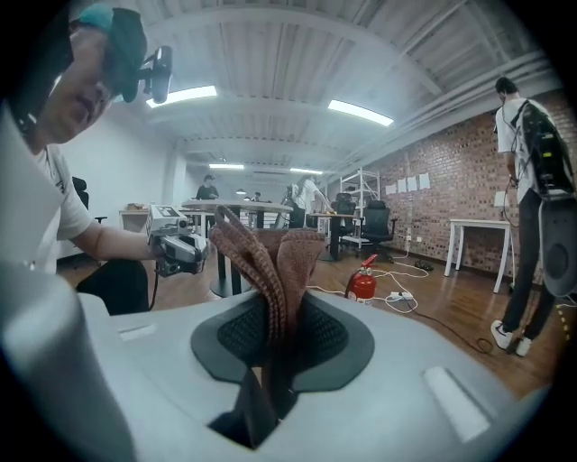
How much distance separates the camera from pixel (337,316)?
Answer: Its depth is about 6.6 centimeters.
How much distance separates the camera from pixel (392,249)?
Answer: Its depth is about 240.2 centimeters.
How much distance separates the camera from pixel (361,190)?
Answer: Its depth is about 281.2 centimeters.
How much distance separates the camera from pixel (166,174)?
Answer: Its depth is about 263.7 centimeters.
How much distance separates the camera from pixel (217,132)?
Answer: Its depth is about 271.4 centimeters.
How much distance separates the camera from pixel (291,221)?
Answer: Its depth is about 177.1 centimeters.
